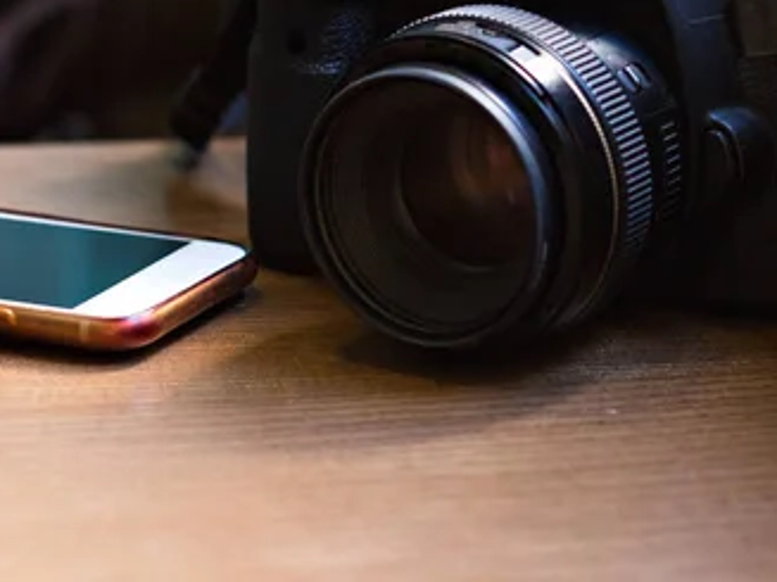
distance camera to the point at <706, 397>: 0.704 meters.
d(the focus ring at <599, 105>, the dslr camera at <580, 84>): 0.006 meters.
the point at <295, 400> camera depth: 0.697 meters.
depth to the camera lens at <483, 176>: 0.731 meters.
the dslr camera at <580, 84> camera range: 0.697 meters.
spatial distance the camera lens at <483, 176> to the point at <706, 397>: 0.074 meters.
